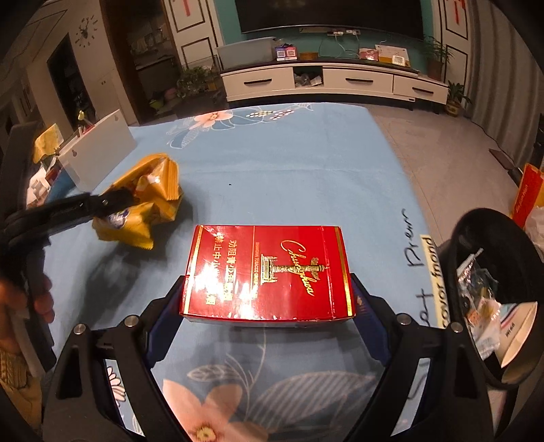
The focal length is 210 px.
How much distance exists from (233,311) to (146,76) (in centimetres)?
349.8

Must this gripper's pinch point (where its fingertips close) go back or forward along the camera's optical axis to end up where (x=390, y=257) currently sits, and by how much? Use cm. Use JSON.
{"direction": "forward", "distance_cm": 3.0}

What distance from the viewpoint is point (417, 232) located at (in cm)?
16.8

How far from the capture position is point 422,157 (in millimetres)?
907

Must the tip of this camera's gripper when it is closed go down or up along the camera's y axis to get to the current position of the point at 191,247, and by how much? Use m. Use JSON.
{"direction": "up", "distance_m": 0.021}

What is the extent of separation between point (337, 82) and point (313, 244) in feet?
5.781

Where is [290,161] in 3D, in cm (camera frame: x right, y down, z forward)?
(2.9, -8.0, 27.1)

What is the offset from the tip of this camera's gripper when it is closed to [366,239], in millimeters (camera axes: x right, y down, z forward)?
(86, -20, 46)

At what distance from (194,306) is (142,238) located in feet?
0.364

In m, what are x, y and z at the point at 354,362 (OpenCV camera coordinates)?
(0.059, 0.098, 0.112)

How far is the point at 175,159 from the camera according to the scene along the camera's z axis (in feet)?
1.102

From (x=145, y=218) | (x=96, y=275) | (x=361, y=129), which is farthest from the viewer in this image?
(x=361, y=129)

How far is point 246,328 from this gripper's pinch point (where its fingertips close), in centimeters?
5.0

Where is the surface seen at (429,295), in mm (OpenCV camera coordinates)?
(132, 62, 127)

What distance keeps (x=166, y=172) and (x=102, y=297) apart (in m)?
0.165

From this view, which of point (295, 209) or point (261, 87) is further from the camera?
point (261, 87)

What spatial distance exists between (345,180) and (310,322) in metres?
0.182

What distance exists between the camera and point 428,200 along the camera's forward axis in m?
0.712

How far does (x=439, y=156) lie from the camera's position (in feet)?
2.948

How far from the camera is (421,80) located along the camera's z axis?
111.2 centimetres

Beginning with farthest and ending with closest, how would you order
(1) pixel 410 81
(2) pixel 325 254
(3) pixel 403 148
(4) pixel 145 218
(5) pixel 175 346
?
(1) pixel 410 81 → (3) pixel 403 148 → (4) pixel 145 218 → (5) pixel 175 346 → (2) pixel 325 254

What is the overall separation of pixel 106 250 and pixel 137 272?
85 millimetres

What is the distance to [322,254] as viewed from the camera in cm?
11.0

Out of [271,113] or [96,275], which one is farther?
[271,113]

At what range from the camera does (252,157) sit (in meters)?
0.291

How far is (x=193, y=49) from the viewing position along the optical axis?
56.84 inches
